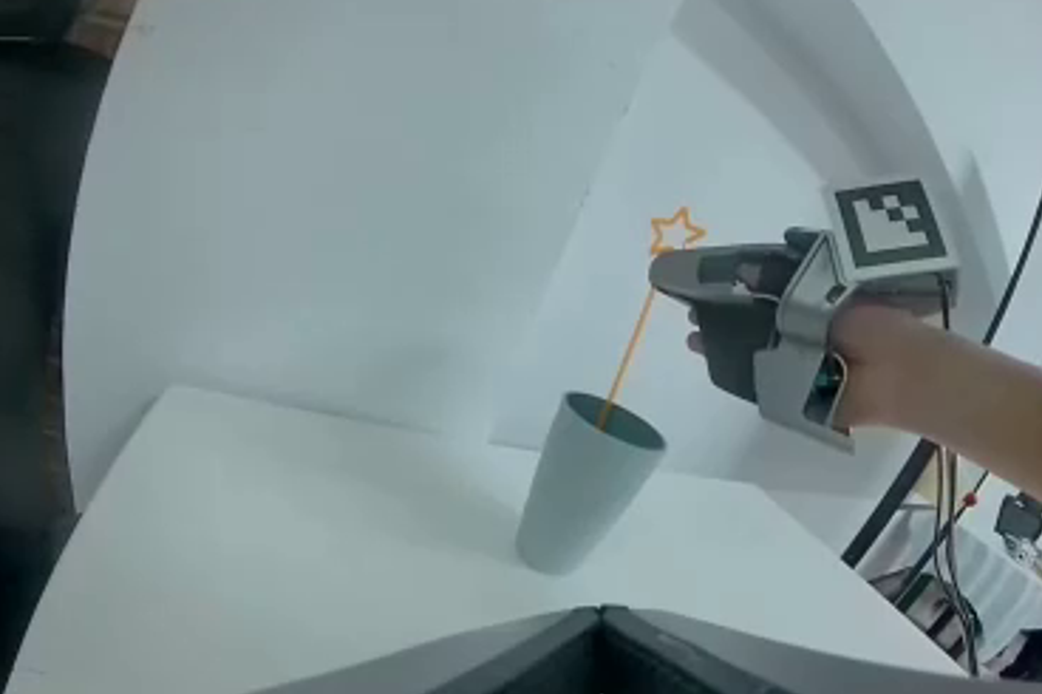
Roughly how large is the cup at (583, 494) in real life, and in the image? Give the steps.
Actual size ≈ 13.1 cm
Endpoints: (551, 569), (621, 408)
Size in the image = √((621 - 551)² + (569 - 408)²) = 176 px
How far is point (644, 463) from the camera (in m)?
0.27
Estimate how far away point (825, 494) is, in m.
1.31
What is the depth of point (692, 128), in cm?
55.0
